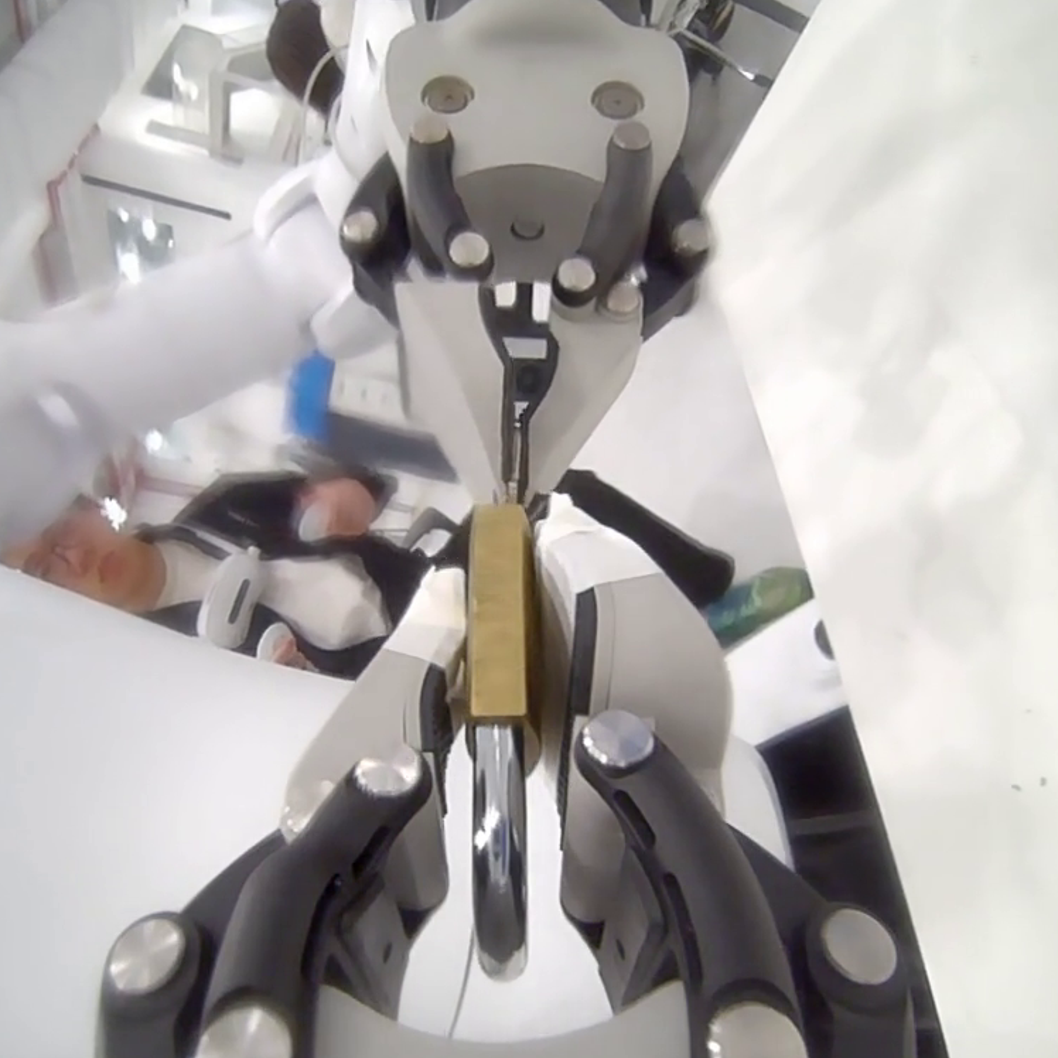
[request] need width of the brass padlock
Use a full sentence.
[reply] The physical width of the brass padlock comes out to 11 mm.
[request] Ranking the brass padlock and the thin key by distance from the camera, which comes out farther? Use a full sentence.
[reply] Of the pair the brass padlock and the thin key, the one farther out is the thin key.
